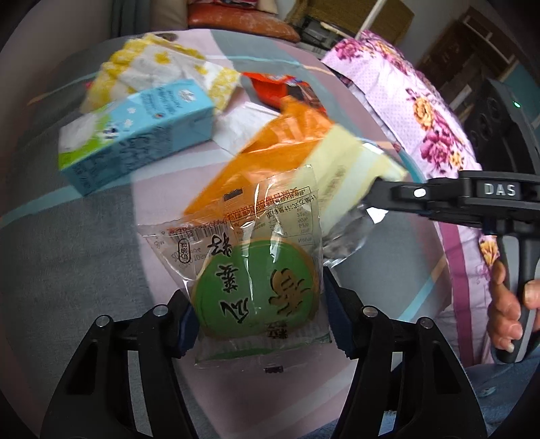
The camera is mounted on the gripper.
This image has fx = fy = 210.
From this vantage point, how far off is the floral quilt at pixel (422,111)? Answer: Roughly 43.2 cm
From this vantage point, how far off is the point at (176,216)? Answer: Roughly 13.3 cm
From this vantage point, how far off is the point at (112,91)? Answer: Roughly 11.3 cm
From this vantage point, how far off is the green disc at pixel (257,290)? Answer: Roughly 7.5 cm
